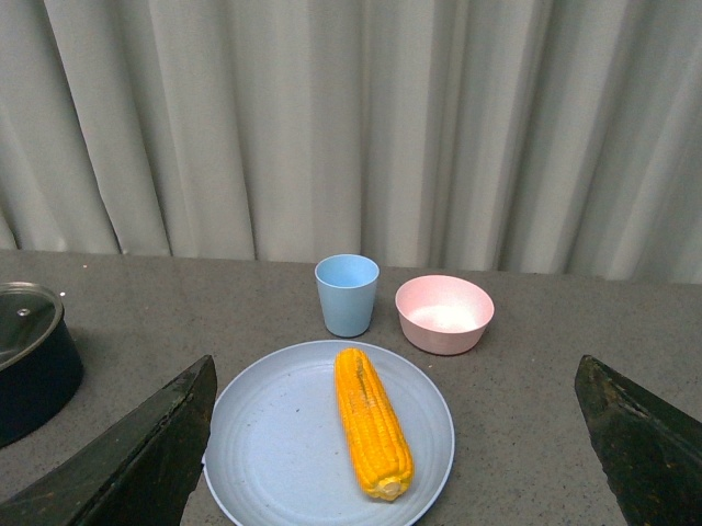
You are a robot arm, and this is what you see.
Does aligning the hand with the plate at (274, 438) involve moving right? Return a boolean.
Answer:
false
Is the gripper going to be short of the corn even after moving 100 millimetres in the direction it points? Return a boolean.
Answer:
true
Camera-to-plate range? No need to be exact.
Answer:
415 millimetres
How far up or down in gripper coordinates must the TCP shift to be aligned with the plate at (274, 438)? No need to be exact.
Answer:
down by 279 millimetres
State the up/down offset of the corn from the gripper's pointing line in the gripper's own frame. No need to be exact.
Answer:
down by 231 millimetres
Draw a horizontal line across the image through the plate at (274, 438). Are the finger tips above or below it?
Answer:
above
